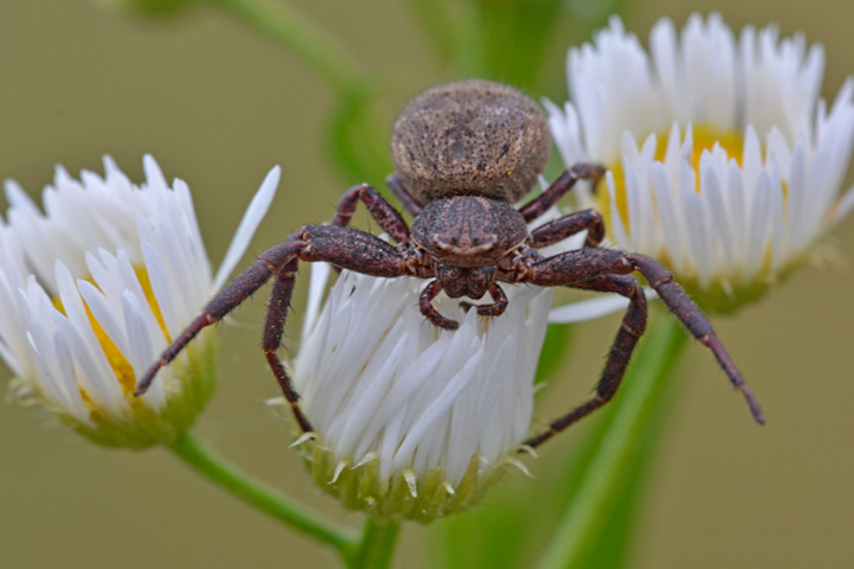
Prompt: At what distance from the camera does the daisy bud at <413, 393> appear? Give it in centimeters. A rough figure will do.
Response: 4 centimeters.

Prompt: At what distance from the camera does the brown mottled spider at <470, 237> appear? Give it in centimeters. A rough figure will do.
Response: 5 centimeters.

